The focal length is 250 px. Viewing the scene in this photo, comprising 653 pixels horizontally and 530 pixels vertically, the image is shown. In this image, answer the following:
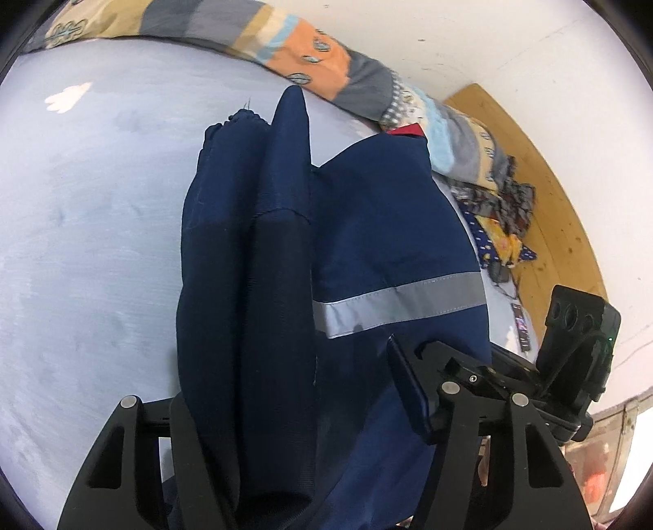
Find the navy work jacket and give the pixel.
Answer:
(367, 228)

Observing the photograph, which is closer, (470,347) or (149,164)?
(470,347)

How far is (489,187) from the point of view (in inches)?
26.37

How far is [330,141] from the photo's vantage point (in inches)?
16.08

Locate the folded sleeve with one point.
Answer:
(261, 326)

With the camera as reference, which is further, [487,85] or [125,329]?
[487,85]

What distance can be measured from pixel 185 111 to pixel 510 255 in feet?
2.937

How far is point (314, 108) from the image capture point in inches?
17.23

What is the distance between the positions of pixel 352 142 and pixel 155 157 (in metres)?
0.381

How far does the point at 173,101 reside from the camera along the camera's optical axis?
0.774 feet

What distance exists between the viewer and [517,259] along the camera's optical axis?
684mm

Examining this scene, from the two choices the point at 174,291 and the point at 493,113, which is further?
the point at 493,113

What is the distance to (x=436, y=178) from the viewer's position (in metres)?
0.695

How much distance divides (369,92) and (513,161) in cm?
58.1

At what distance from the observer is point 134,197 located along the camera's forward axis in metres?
0.170

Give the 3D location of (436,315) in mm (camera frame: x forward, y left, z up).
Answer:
(148, -71, -27)

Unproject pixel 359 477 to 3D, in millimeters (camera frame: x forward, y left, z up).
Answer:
(101, -18, -108)

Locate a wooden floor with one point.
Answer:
(563, 228)

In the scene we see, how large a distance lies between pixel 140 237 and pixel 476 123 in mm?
1006

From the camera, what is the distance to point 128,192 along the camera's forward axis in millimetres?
167
